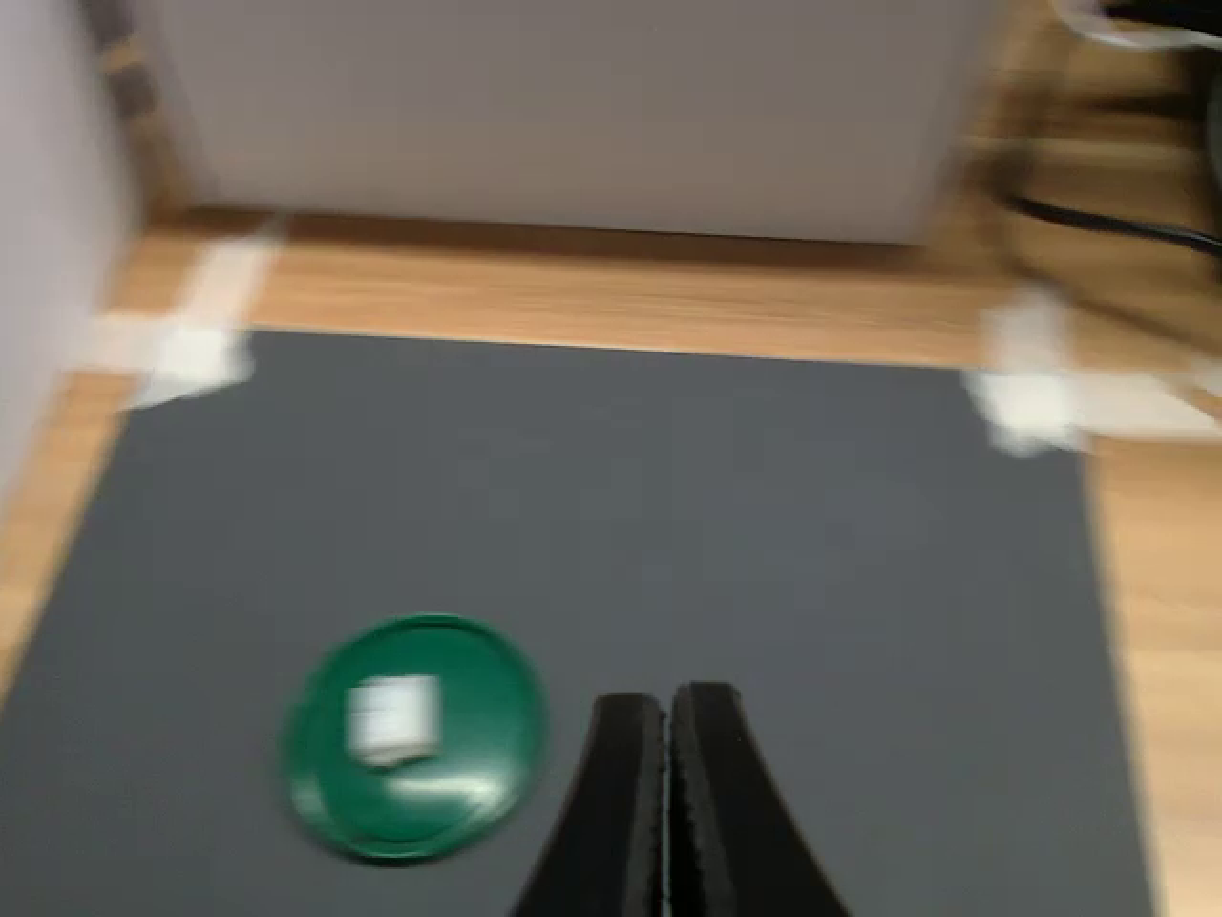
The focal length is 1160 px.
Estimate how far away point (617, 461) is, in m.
0.472
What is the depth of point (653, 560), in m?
0.446
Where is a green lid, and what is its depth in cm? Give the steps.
Position in the image: (413, 810)
Opposite edges: (285, 737), (543, 737)
Apparent size = 543 − 285 = 258 px
Physical size ≈ 8.9 cm
Distance = focal length × physical size ÷ apparent size = 1160 × 8.9 ÷ 258 = 40.0 cm
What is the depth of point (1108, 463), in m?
0.472
